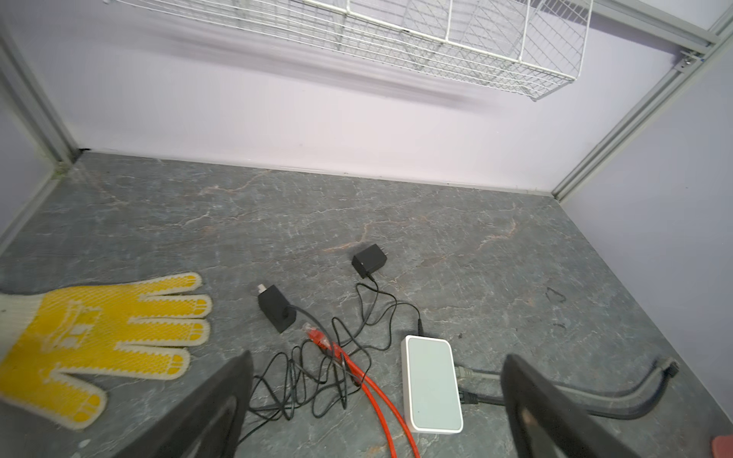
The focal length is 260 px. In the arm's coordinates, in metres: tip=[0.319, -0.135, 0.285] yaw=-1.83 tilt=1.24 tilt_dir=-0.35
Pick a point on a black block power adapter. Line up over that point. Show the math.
Black block power adapter: pixel (276, 312)
Going straight down, the gripper lands at: (304, 452)
Gap right in the image ≈ -0.061 m
Gap up in the image ≈ 0.128 m
Image right, in the arm's axes = (cos(yaw), sin(yaw)) = (cos(-1.83), sin(-1.83)) = (-0.256, -0.967)
Image up, in the arm's axes = (-sin(yaw), cos(yaw)) = (0.967, -0.256)
Move = gap right × image right + gap up × image up = -0.061 × (-0.256, -0.967) + 0.128 × (0.967, -0.256) = (0.139, 0.026) m
Target = tip + move = (0.319, -0.135) + (0.139, 0.026) = (0.458, -0.109) m
Distance to move = √(0.139² + 0.026²) = 0.141 m
Lined up already (within 0.02 m)? 0.141 ≥ 0.02, so no
